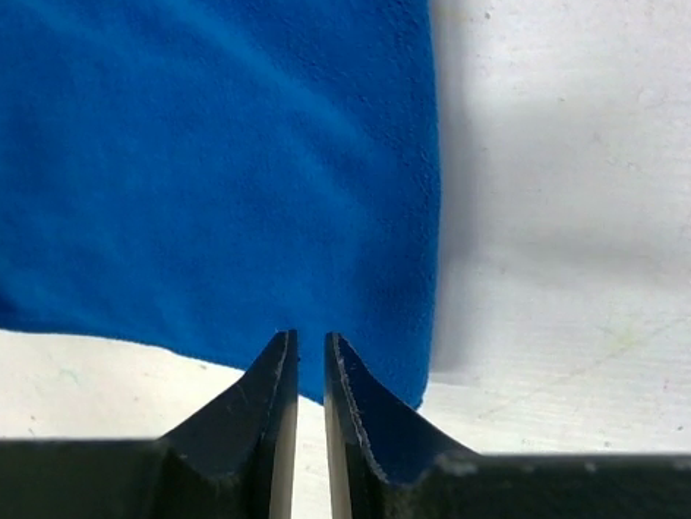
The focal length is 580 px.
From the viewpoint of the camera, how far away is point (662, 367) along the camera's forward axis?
0.166 m

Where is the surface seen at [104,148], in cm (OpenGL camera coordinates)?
(-8.7, 4.0, -20.5)

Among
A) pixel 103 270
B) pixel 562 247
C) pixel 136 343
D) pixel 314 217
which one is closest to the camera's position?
pixel 562 247

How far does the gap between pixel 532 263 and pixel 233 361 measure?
0.397 ft

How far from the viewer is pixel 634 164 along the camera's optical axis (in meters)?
0.146

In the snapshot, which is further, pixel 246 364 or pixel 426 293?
pixel 246 364

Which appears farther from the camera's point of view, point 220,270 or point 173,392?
point 173,392

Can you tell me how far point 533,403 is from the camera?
0.189 meters

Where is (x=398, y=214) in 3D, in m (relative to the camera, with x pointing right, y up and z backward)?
(0.016, 0.013, -0.171)

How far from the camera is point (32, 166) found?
22.3cm

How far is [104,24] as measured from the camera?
181mm

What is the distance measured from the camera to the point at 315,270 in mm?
193

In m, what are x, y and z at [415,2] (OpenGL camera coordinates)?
(0.017, 0.063, -0.144)

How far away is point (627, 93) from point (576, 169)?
0.021m

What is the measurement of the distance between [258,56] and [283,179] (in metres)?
0.037

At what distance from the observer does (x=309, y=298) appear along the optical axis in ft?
0.654

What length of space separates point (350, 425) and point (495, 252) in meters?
0.098

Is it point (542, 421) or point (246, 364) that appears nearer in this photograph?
point (542, 421)

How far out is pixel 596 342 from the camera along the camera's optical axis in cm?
17.1

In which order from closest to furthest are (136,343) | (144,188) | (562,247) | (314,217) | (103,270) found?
(562,247) → (314,217) → (144,188) → (103,270) → (136,343)

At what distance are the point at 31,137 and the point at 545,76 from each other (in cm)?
18.5

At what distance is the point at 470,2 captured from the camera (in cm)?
14.3

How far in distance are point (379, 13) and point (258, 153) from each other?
57 millimetres
